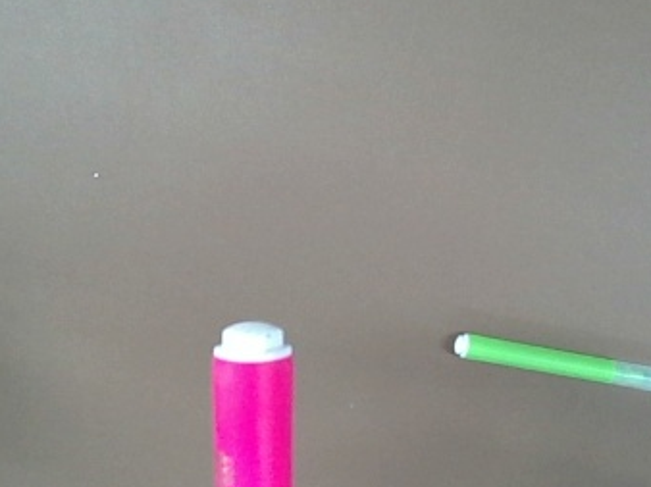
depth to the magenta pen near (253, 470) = 13.8 cm
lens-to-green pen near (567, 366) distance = 45.8 cm
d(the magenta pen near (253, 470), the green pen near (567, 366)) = 36.1 cm
